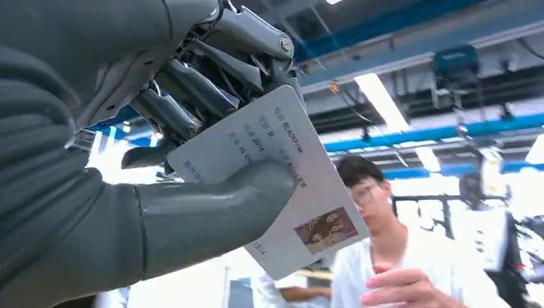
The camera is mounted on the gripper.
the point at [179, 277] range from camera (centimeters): 60.0
